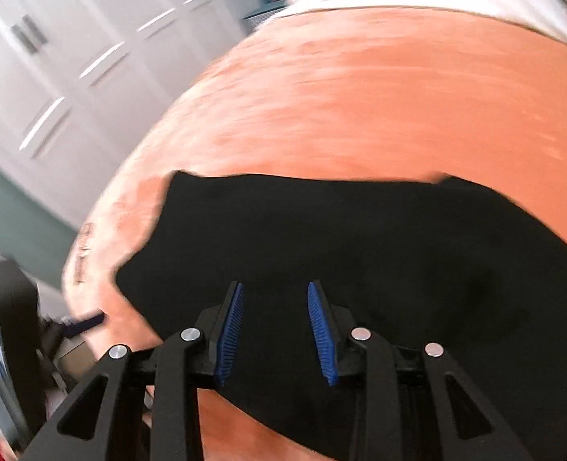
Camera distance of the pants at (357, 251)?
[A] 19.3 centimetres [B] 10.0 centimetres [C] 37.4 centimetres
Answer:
A
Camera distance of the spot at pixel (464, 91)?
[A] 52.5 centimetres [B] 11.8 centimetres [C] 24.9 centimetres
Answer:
C
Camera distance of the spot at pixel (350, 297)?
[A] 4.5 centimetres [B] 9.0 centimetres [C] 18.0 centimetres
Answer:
C
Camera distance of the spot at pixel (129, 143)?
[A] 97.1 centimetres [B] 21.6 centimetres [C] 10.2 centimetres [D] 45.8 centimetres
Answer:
A
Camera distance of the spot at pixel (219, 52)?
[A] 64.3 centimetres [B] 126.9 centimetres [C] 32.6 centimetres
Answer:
B
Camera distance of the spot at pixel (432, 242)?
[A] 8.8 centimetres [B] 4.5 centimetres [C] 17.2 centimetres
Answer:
C
